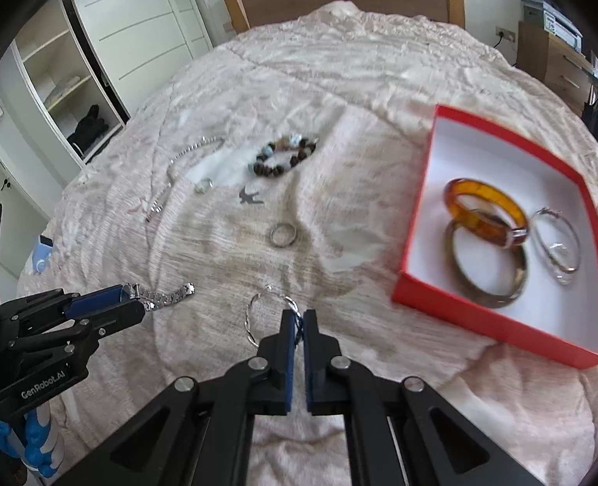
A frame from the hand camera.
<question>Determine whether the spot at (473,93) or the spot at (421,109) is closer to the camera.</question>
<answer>the spot at (421,109)</answer>
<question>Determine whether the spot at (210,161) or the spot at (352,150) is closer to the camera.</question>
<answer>the spot at (352,150)</answer>
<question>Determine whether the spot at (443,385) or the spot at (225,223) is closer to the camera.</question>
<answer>the spot at (443,385)</answer>
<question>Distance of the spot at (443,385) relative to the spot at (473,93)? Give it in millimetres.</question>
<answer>453mm</answer>
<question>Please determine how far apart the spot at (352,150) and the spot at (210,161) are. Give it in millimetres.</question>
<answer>158mm</answer>
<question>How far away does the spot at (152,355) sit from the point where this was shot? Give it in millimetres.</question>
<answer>149mm</answer>
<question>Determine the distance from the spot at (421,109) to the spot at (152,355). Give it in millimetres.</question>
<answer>379mm</answer>
